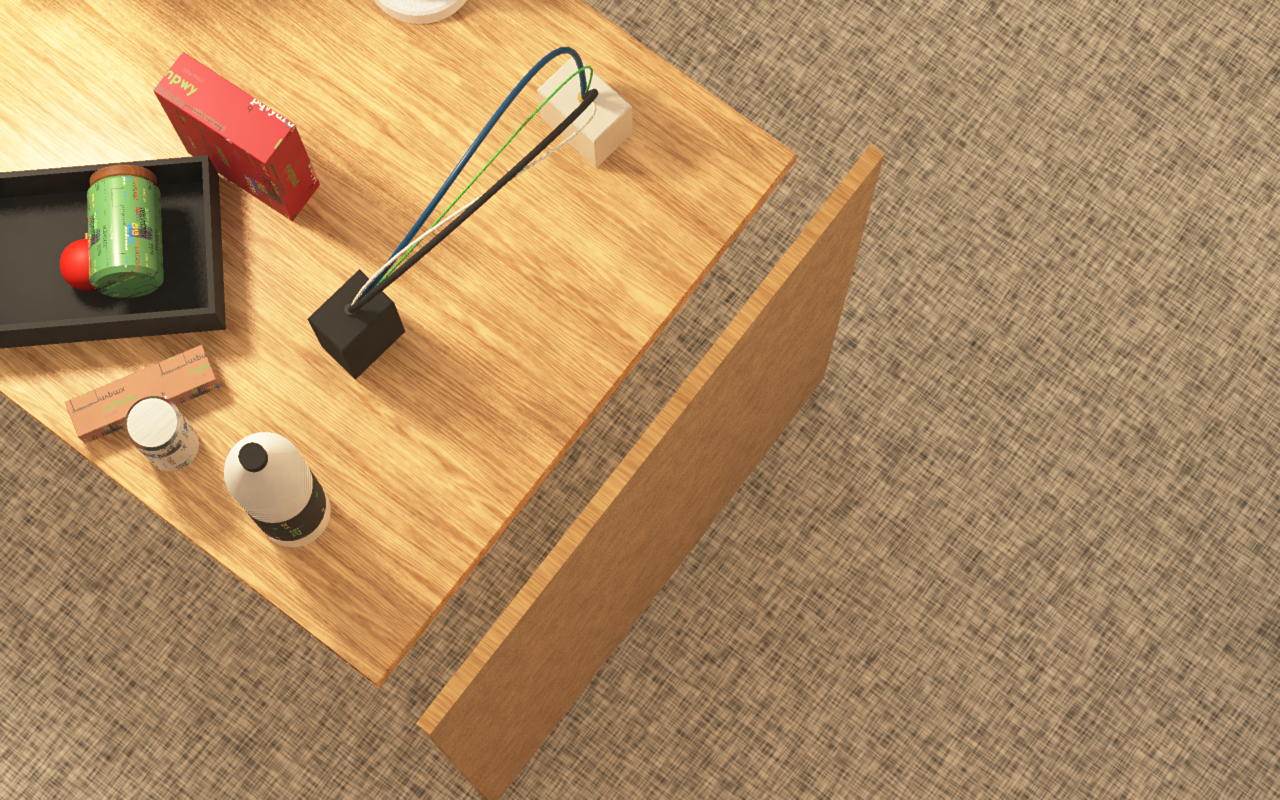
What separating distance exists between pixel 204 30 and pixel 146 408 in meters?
0.535

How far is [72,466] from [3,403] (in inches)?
6.13

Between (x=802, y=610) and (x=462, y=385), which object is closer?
(x=462, y=385)

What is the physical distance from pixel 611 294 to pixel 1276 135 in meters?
1.506

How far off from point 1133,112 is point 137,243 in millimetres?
1825

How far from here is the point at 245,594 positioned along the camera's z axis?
3.822m

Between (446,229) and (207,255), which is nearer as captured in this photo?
(446,229)

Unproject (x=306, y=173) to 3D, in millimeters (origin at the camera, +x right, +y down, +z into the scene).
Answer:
(-404, -275, 2949)

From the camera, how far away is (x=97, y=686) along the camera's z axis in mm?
3789

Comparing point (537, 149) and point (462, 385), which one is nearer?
point (537, 149)

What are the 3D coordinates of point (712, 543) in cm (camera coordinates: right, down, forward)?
(11.4, 22.6, 383.6)

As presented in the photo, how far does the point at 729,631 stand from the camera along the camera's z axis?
3803 mm

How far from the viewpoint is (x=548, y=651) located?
311.8 cm

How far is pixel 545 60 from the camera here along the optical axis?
2.741m

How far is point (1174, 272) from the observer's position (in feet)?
12.912

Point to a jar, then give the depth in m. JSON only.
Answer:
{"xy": [124, 231], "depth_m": 2.874}

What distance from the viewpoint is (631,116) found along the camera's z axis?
2.973 metres

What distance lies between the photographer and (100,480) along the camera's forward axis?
12.686 feet
